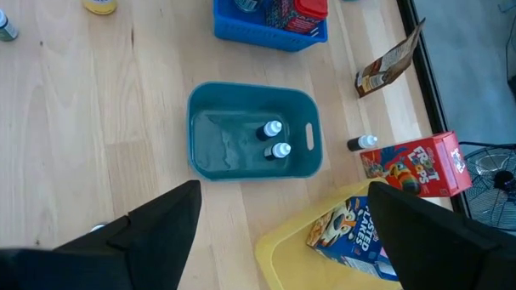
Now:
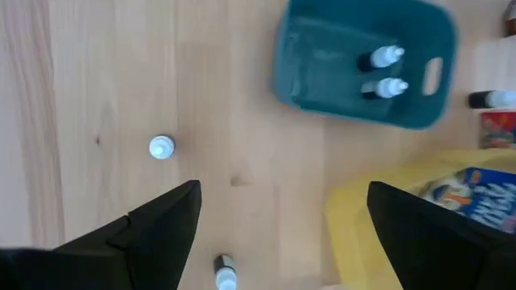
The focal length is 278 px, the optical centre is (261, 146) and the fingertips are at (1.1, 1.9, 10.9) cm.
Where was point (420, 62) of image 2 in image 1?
[301, 126]
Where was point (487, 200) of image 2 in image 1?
[365, 219]
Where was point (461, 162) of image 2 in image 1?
[348, 194]
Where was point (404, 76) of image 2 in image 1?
[292, 138]
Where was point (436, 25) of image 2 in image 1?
[300, 101]
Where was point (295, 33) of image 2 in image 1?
[202, 121]
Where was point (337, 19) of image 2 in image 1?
[233, 107]
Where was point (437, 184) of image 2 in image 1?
[336, 214]
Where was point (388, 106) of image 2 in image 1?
[287, 163]
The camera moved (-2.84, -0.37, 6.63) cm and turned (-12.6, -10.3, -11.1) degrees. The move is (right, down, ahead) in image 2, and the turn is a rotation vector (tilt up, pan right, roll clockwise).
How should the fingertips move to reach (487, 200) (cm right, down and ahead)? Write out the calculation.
Same point in image 1: (365, 219)
Lens distortion: small
With the camera's turn undone = (365, 219) rotated by (12.6, 10.3, 11.1) degrees = (409, 184)
Parallax in x = 409 - 487 = -78 px
Pixels from centre = 409 - 261 = 148 px
Depth = (focal length * move right - pixels from centre * move ahead) / parallax = (278 * (-2.84) - 148 * 6.63) / (-78) = (-789.52 - 981.24) / (-78) = -1770.76 / (-78) = 22.7 cm
Right of the camera ≈ 18.7 cm
Down from the camera ≈ 4.5 cm
Offset = (right, down, depth) - fingertips = (18.7, 4.5, 22.7) - (1.1, 1.9, 10.9) = (17.6, 2.6, 11.8) cm
Would closing now pinch that exact spot? no
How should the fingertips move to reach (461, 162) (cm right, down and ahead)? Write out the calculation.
Same point in image 1: (348, 194)
Lens distortion: small
With the camera's turn undone = (348, 194) rotated by (12.6, 10.3, 11.1) degrees = (398, 156)
Parallax in x = 398 - 461 = -63 px
Pixels from centre = 398 - 261 = 137 px
Depth = (focal length * move right - pixels from centre * move ahead) / parallax = (278 * (-2.84) - 137 * 6.63) / (-63) = (-789.52 - 908.31) / (-63) = -1697.83 / (-63) = 26.9 cm
Right of the camera ≈ 19.5 cm
Down from the camera ≈ 1.5 cm
Offset = (right, down, depth) - fingertips = (19.5, 1.5, 26.9) - (1.1, 1.9, 10.9) = (18.4, -0.4, 16.0) cm
Would closing now pinch that exact spot? no
